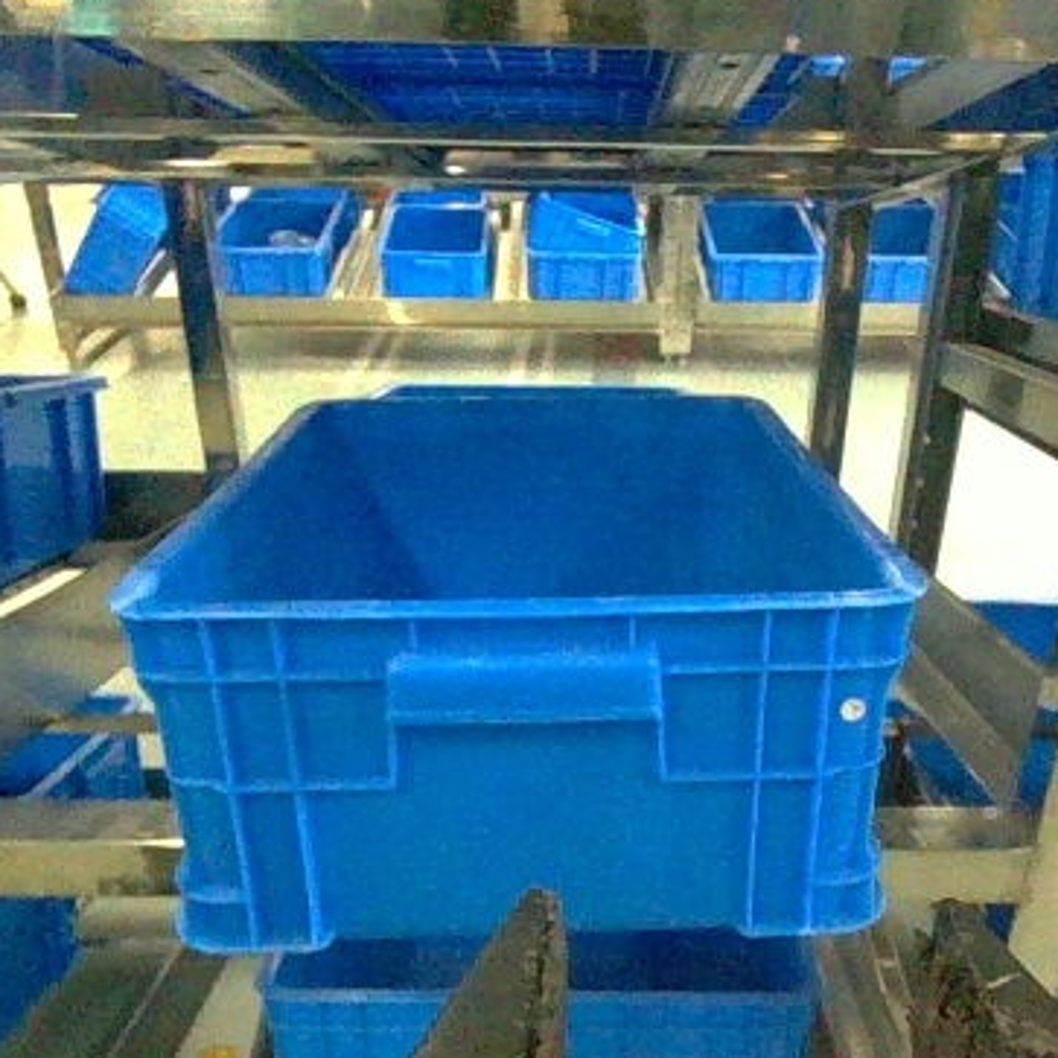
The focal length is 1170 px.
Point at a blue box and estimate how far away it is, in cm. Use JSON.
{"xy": [473, 648], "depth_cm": 44.8}
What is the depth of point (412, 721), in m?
0.447
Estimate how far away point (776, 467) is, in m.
0.702
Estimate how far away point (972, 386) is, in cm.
104.9
